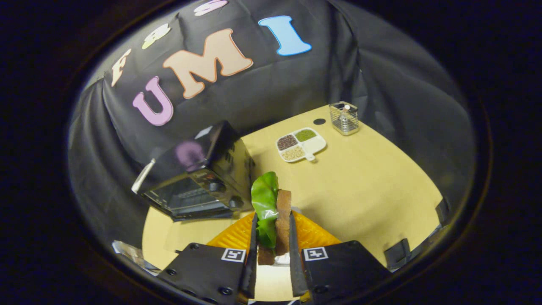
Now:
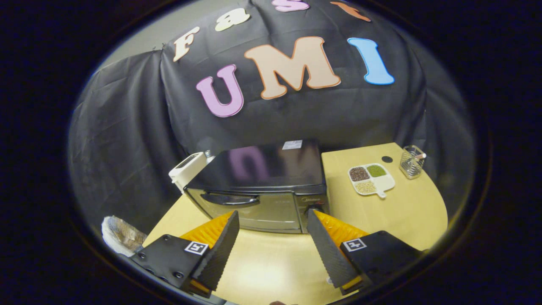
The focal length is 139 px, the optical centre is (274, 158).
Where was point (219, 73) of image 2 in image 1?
[147, 87]
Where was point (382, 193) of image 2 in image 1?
[311, 156]
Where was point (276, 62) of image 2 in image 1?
[190, 63]
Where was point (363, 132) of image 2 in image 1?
[290, 102]
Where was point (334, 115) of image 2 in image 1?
[254, 94]
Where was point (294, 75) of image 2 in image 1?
[208, 69]
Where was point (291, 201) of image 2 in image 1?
[194, 180]
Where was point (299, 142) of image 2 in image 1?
[209, 128]
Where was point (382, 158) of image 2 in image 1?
[314, 122]
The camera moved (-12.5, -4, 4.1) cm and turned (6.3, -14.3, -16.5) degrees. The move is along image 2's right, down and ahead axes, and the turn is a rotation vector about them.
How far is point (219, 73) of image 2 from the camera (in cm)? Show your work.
Same point in image 1: (147, 87)
Lens distortion: too large to triangulate
Depth ~ 53.6 cm
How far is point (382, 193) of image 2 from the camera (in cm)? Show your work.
Same point in image 1: (311, 156)
Lens distortion: too large to triangulate
Depth ~ 29.5 cm
